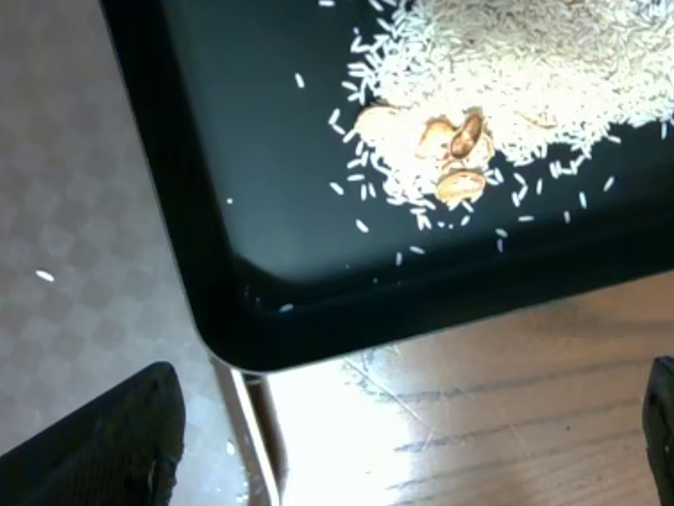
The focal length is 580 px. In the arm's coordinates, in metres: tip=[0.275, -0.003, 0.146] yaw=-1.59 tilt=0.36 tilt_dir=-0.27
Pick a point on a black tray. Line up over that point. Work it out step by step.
Black tray: at (247, 93)
Going straight down, the gripper lands at: (368, 251)
Offset right in the picture ≈ -0.050 m
Offset up in the picture ≈ 0.066 m
Picture right, in the arm's axes = (cos(yaw), sin(yaw)) = (cos(-1.59), sin(-1.59)) = (-0.019, -1.000)
Picture up, in the arm's axes = (-sin(yaw), cos(yaw)) = (1.000, -0.019)
Move = offset right * picture right + offset up * picture up = -0.050 * (-0.019, -1.000) + 0.066 * (1.000, -0.019) = (0.067, 0.049) m
New position = tip + move = (0.275, -0.003) + (0.067, 0.049) = (0.342, 0.046) m
Length of the move = sqrt(0.067^2 + 0.049^2) = 0.083 m
Lined up already (within 0.02 m)? 0.083 >= 0.02, so no
